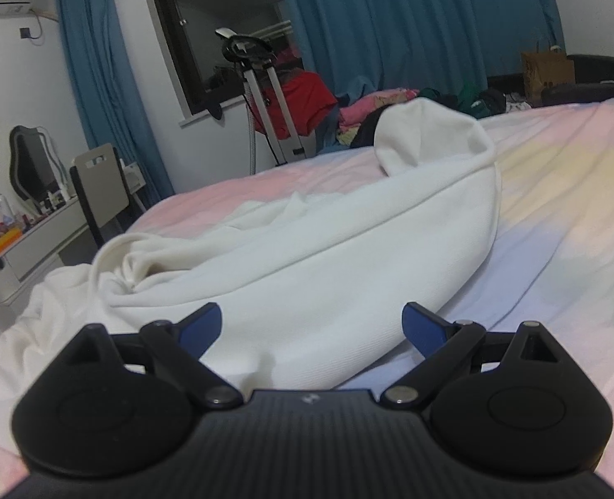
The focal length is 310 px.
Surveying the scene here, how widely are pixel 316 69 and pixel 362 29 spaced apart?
342 millimetres

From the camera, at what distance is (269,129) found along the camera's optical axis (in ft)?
3.852

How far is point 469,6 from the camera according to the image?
1.125 metres

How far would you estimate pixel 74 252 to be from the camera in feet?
4.274

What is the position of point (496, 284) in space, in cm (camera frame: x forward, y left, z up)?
(22.3, -15.7, -3.1)

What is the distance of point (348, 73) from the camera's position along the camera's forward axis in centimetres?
144.7

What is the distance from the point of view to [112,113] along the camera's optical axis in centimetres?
165.1

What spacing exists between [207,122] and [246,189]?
144.3 centimetres

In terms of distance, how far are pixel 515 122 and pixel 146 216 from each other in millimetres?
883

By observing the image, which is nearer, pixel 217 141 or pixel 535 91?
pixel 535 91

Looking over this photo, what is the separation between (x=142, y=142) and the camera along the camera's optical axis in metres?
1.801

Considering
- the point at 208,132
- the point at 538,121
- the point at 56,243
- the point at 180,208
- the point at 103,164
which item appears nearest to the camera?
the point at 538,121

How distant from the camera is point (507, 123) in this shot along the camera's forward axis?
1.671 feet

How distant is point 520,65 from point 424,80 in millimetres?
665

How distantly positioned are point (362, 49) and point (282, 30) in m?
0.547

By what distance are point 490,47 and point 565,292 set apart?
1818mm

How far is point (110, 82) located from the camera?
154.0 cm

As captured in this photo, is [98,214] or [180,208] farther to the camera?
[98,214]

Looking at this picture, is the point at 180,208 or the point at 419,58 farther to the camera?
the point at 419,58

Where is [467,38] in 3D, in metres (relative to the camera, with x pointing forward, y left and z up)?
(1.265, -0.907, 1.185)

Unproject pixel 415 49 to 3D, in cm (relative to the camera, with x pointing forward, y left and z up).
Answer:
(135.6, -59.0, 109.4)

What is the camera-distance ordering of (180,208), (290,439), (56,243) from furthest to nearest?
1. (56,243)
2. (180,208)
3. (290,439)

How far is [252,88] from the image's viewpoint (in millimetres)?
1071
